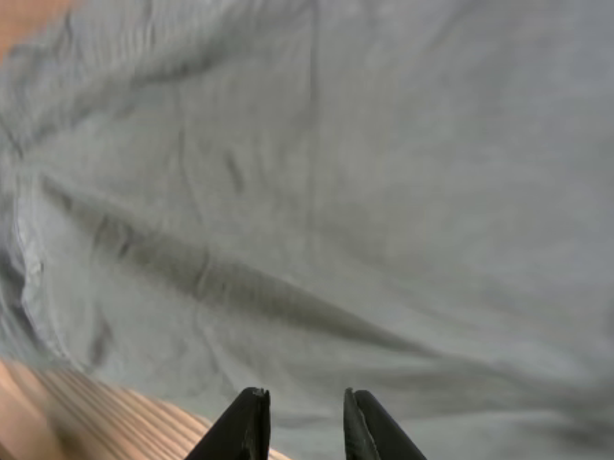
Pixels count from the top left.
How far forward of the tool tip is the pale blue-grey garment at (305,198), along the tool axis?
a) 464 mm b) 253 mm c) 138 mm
c
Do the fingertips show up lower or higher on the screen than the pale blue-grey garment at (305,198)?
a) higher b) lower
b
